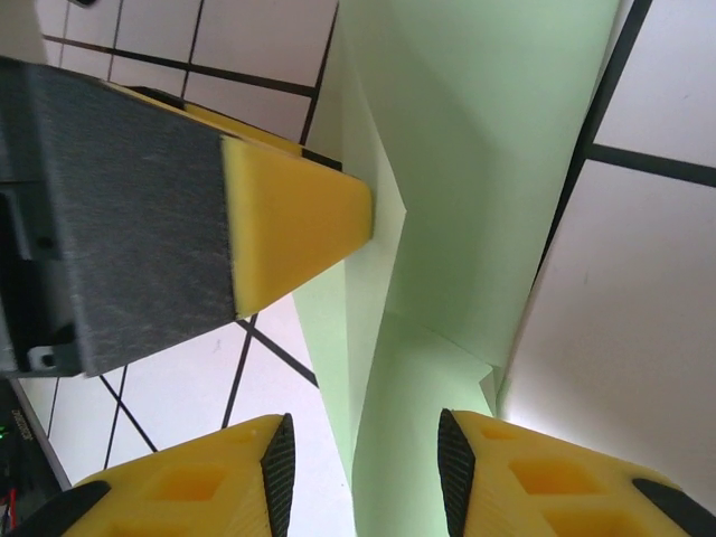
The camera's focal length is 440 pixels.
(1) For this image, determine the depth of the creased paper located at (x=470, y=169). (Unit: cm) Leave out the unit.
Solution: 12.8
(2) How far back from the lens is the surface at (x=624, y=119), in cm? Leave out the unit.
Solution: 10.3
